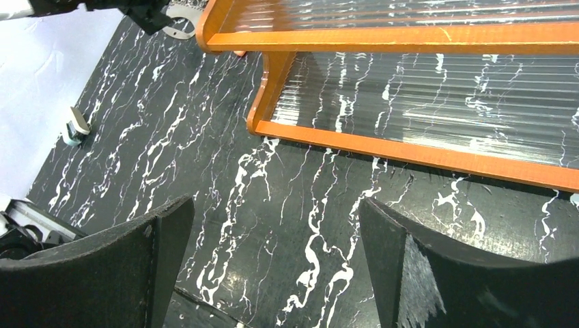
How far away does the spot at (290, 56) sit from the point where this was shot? 18.6 inches.
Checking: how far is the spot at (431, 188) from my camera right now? 13.1 inches.
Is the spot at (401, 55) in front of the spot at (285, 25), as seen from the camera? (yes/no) No.
